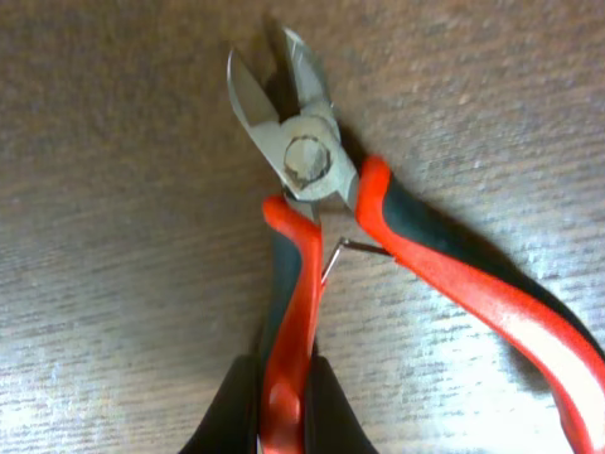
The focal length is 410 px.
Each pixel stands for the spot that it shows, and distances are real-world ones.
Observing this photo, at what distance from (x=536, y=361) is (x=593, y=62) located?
60 millimetres

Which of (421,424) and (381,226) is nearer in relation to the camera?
(381,226)

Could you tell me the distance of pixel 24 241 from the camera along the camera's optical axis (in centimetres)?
8.8

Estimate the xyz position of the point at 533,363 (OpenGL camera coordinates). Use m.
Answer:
(0.054, -0.032, -0.099)

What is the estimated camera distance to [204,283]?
92mm

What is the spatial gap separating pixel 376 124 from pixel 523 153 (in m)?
0.03

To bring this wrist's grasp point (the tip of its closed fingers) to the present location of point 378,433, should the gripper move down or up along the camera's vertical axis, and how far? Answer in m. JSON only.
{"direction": "down", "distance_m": 0.018}

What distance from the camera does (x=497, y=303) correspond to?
0.278 feet

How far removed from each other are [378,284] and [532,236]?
33mm

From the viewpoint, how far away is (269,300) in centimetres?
9.3

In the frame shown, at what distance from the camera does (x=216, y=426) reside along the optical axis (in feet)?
0.20

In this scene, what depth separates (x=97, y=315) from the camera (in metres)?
0.09

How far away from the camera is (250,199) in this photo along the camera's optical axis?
86mm

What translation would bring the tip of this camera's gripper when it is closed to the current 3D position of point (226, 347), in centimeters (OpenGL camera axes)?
(-1.2, 0.6, -0.2)

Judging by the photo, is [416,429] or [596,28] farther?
[416,429]

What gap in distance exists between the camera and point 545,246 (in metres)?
0.09

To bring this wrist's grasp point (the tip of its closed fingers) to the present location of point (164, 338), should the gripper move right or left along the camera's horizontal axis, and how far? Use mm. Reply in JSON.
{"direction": "left", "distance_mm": 27}

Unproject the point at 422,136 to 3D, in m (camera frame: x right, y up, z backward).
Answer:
(0.024, 0.018, -0.082)

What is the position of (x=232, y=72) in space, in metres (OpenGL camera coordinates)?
(-0.013, 0.029, -0.076)

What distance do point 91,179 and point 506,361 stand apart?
0.10 m

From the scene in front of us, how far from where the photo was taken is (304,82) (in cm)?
7.5

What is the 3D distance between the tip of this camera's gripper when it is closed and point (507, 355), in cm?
5.4

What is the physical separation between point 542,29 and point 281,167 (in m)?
0.05

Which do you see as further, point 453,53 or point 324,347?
point 324,347

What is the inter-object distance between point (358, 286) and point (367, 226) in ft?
0.06
